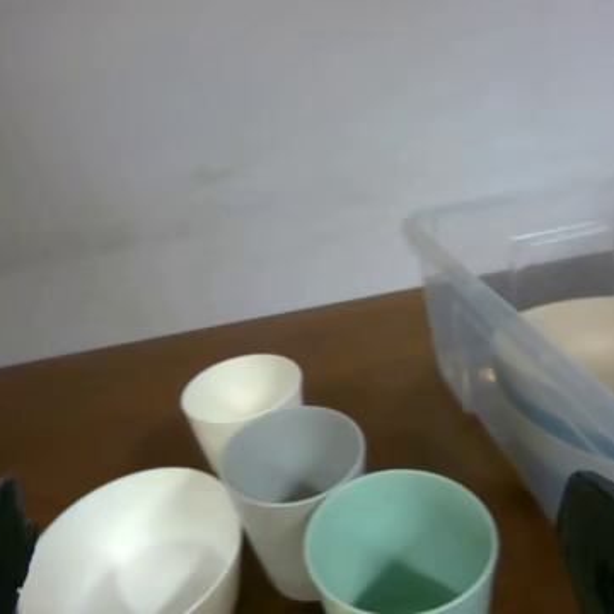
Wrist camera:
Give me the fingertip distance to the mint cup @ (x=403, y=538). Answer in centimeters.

19.8cm

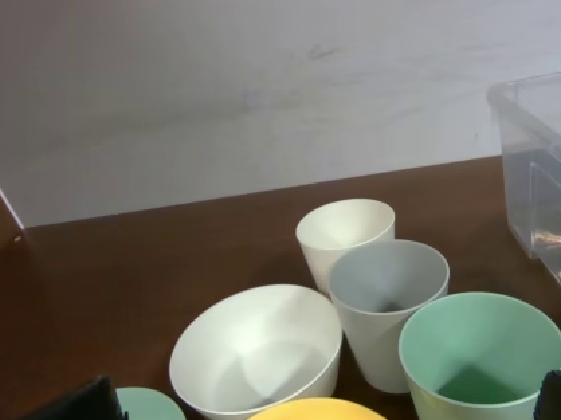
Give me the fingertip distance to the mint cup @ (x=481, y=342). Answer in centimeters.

18.3cm

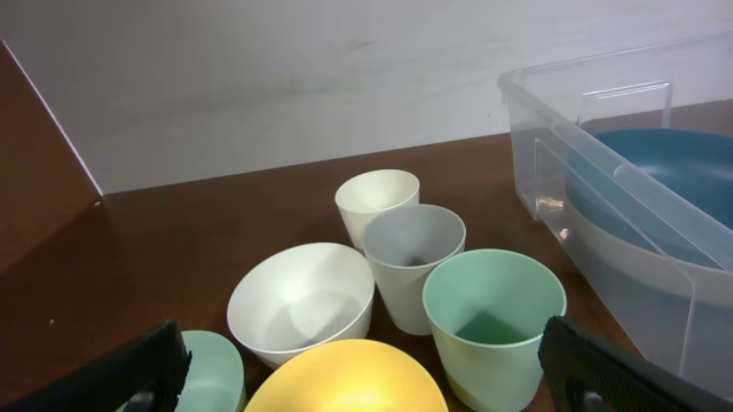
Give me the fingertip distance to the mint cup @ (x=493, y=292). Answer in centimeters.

18.3cm

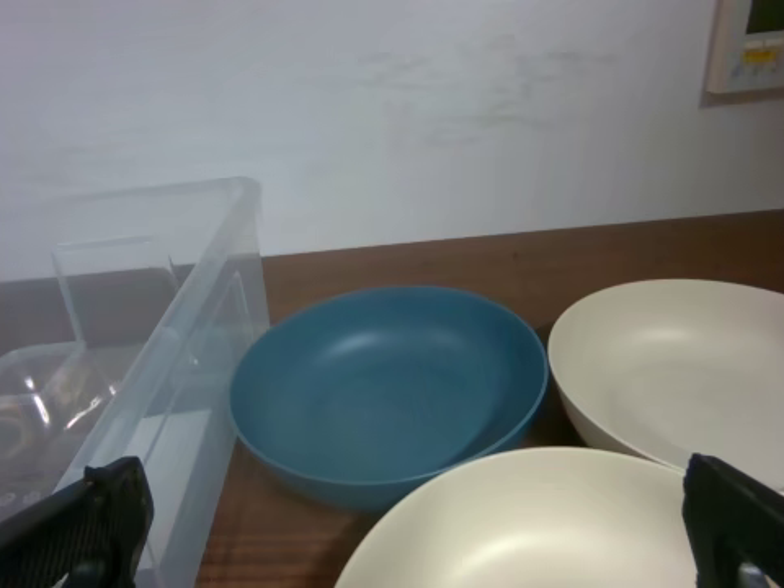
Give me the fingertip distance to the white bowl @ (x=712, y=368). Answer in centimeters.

36.0cm

